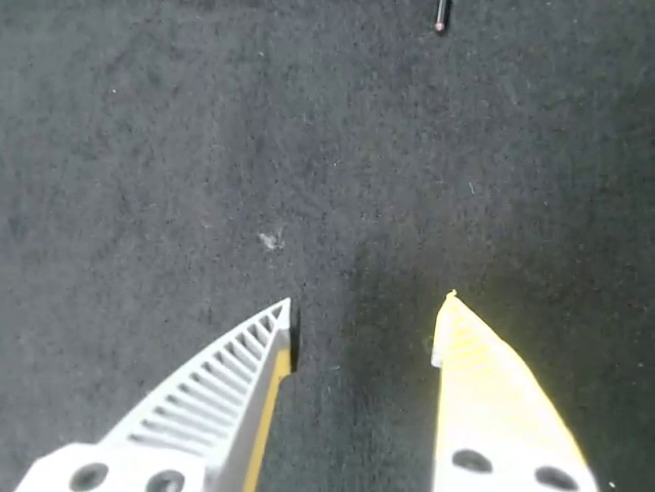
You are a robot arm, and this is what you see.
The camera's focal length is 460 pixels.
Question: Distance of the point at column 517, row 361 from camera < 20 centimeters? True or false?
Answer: true

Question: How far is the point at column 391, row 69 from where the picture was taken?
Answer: 15.9 centimeters

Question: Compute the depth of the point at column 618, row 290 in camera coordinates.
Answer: 14.2 centimeters

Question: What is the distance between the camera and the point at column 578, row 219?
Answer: 14.6 centimeters

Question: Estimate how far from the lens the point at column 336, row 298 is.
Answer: 15.4 centimeters

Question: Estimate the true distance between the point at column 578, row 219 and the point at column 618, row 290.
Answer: 2.4 centimeters

